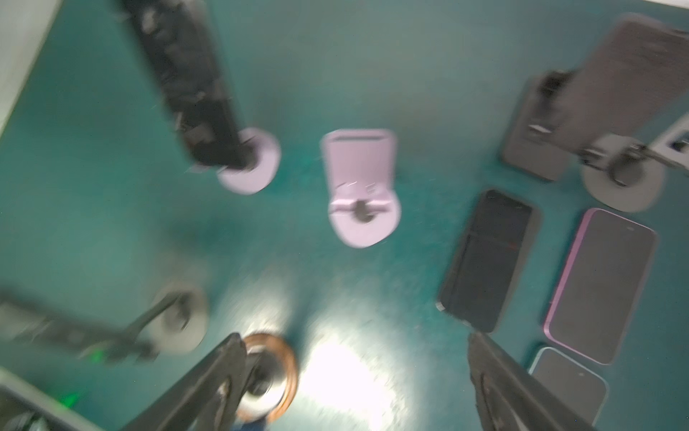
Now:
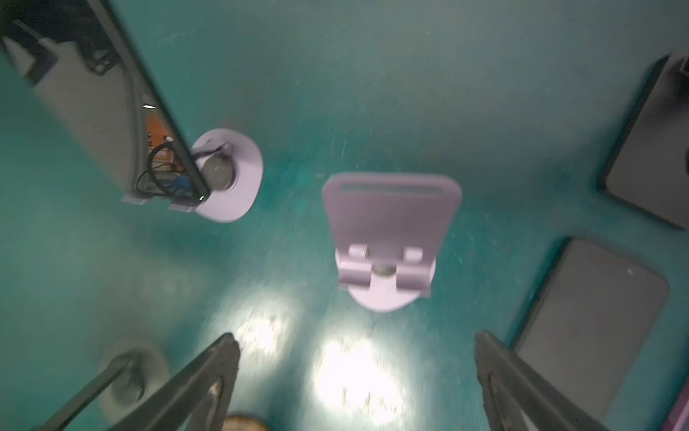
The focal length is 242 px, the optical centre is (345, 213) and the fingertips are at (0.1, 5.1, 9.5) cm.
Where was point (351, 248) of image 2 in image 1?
[340, 188]
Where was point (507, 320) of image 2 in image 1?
[447, 247]
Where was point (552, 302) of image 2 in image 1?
[475, 231]
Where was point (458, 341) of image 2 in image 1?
[415, 262]
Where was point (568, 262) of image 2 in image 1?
[484, 205]
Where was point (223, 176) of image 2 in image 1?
[251, 158]
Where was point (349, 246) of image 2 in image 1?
[339, 187]
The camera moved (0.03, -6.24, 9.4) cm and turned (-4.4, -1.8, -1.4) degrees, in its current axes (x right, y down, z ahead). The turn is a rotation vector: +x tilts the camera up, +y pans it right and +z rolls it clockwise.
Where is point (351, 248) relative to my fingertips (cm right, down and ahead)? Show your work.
In image 1: (340, 188)
Lens distortion: small
Without the rotation = (340, 188) rotated by (4.4, 1.8, 1.4) degrees = (348, 169)
Shift in y = 169 - 248 = -79 px
Pixels from centre = 169 - 213 = -44 px
Depth = (focal length × move down - pixels from centre × move ahead) / shift = (242 × (-6.24) - (-44) × 9.4) / (-79) = (-1510.08 - (-413.6)) / (-79) = -1096.48 / (-79) = 13.9 cm
Right of the camera = (x - centre x) × depth / focal length = (351 - 345) × 13.9 / 242 = 0.3 cm
Down from the camera = (y - centre y) × depth / focal length = (248 - 213) × 13.9 / 242 = 2.0 cm
From the fingertips = (right, down, depth) - fingertips = (0.3, 2.0, 13.9) - (0.1, 5.1, 9.5) = (0.2, -3.1, 4.4) cm
Would the fingertips close on that exact spot? no
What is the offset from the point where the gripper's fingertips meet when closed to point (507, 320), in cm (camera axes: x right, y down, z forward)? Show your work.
In image 1: (447, 247)
Lens distortion: small
Without the rotation = (447, 247) rotated by (4.4, 1.8, 1.4) degrees = (455, 231)
Shift in y = 231 - 320 = -89 px
Pixels from centre = 231 - 213 = 18 px
Depth = (focal length × move down - pixels from centre × move ahead) / shift = (242 × (-6.24) - 18 × 9.4) / (-89) = (-1510.08 - 169.2) / (-89) = -1679.28 / (-89) = 18.9 cm
Right of the camera ≈ 12.7 cm
Down from the camera ≈ 7.8 cm
From the fingertips = (right, down, depth) - fingertips = (12.7, 7.8, 18.9) - (0.1, 5.1, 9.5) = (12.6, 2.7, 9.4) cm
Would the fingertips close on that exact spot? no
